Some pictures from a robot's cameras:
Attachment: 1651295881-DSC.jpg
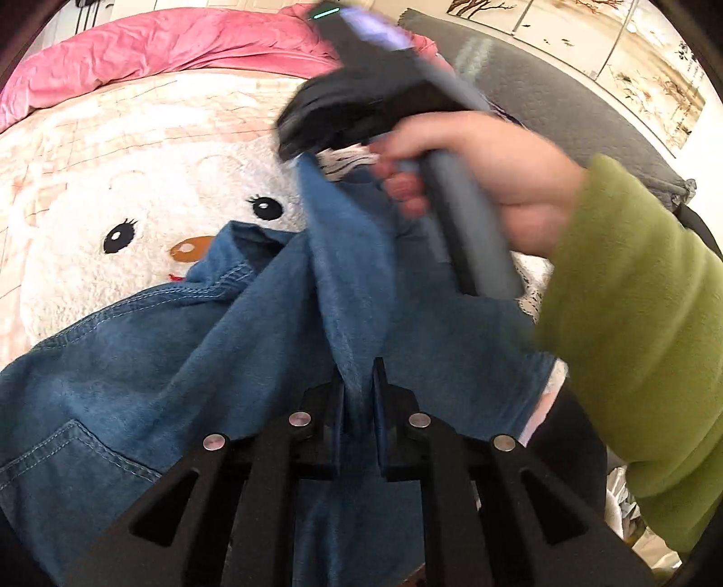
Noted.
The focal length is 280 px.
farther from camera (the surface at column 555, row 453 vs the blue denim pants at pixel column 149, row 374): The surface at column 555, row 453
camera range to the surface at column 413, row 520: 98 mm
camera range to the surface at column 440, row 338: 164 mm
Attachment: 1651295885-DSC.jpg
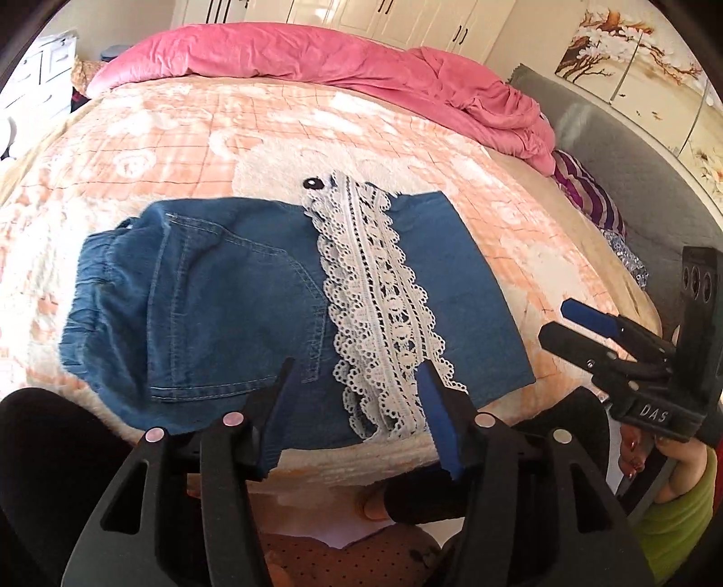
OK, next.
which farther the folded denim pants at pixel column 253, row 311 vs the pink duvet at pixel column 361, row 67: The pink duvet
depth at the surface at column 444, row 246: 253 mm
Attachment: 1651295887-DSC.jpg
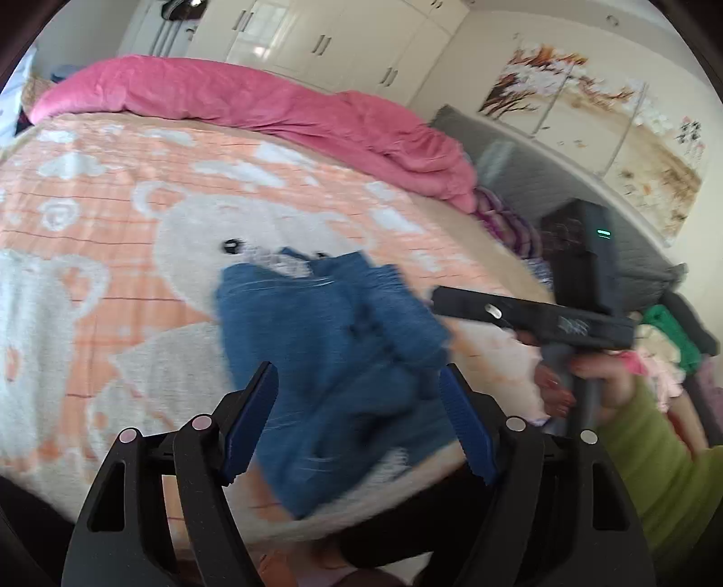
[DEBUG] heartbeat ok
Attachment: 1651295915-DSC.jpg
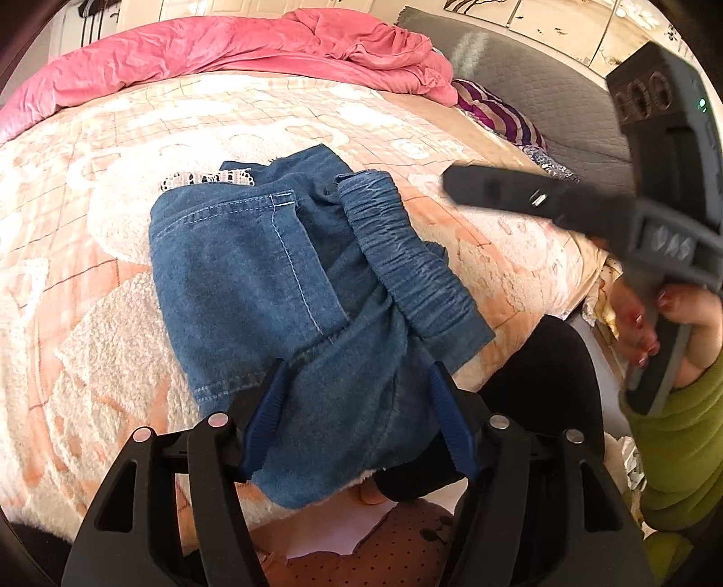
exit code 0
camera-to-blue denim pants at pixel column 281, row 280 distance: 124 mm
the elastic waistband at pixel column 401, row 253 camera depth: 133 mm
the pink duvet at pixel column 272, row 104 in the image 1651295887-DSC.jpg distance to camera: 664 mm
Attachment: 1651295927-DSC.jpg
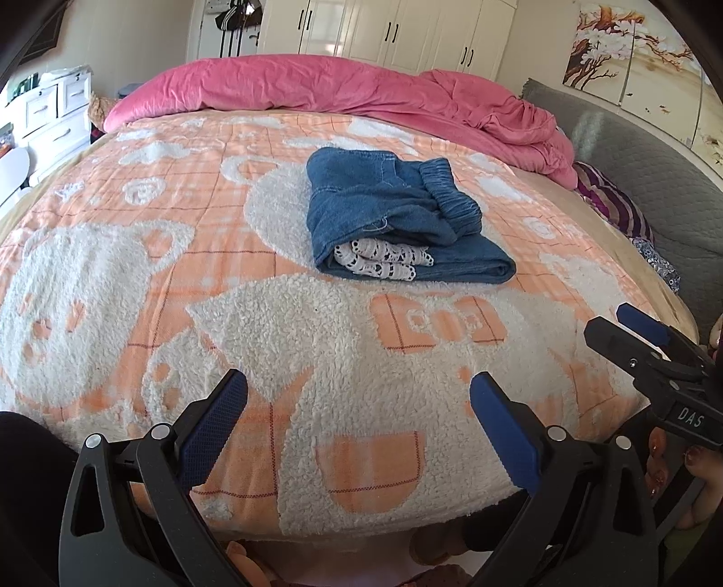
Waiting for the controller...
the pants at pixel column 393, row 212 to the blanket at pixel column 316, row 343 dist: 91 mm
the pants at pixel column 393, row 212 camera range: 165 mm
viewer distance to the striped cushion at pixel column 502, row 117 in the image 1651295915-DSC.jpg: 882 mm
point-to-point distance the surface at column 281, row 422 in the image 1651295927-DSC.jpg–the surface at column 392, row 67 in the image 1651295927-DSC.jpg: 2871 mm
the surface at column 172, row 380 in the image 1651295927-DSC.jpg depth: 119 mm
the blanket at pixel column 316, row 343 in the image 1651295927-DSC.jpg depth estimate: 156 mm
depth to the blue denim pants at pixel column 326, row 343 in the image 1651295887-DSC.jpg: 181 mm
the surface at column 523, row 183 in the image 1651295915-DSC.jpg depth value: 78 mm
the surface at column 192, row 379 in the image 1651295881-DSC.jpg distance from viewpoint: 87 mm
